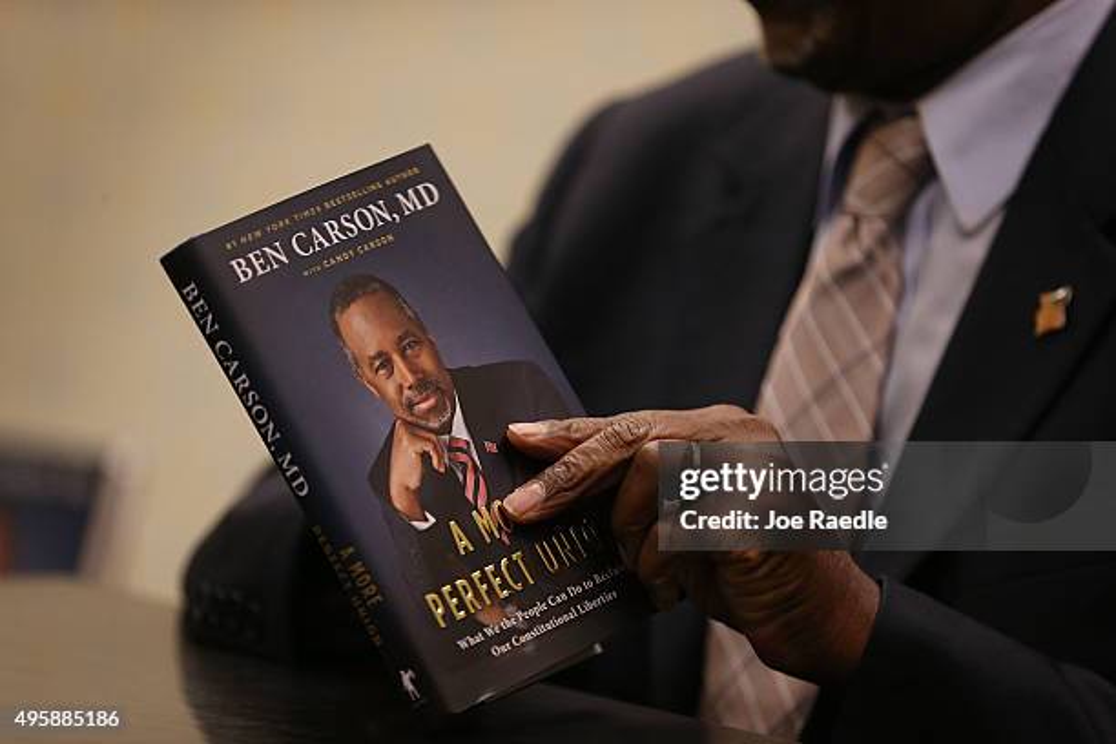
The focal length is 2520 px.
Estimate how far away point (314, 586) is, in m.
1.30
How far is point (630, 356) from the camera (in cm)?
157.5
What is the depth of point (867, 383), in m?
1.38
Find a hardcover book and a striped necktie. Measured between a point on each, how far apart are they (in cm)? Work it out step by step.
Hardcover book: pixel (409, 425), depth: about 101.2 cm
Striped necktie: pixel (826, 383), depth: about 139.2 cm
Offset across the image: about 20.9 cm
Depth offset = 139.2 - 101.2 = 38.0 cm
Distance = sqrt(offset across the image^2 + depth offset^2) = sqrt(20.9^2 + 38.0^2) = 43.4 cm
